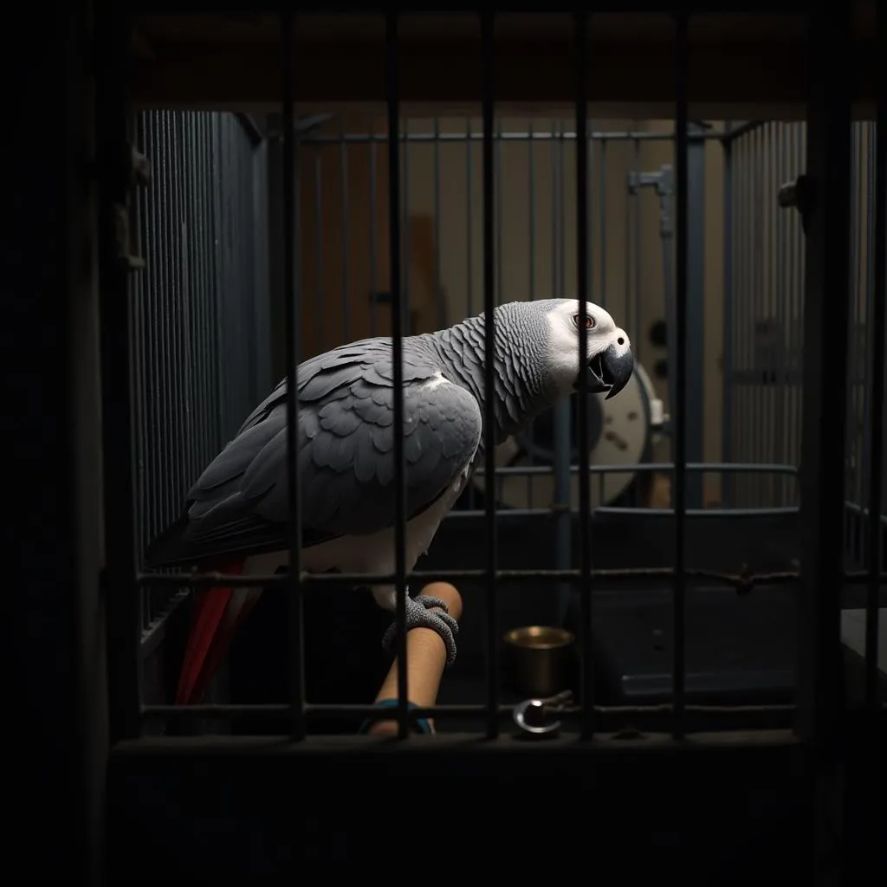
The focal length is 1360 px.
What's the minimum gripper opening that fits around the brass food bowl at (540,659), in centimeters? It's about 4.2 centimeters across.
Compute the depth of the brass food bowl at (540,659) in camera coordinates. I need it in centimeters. Its depth is about 78.1 centimeters.
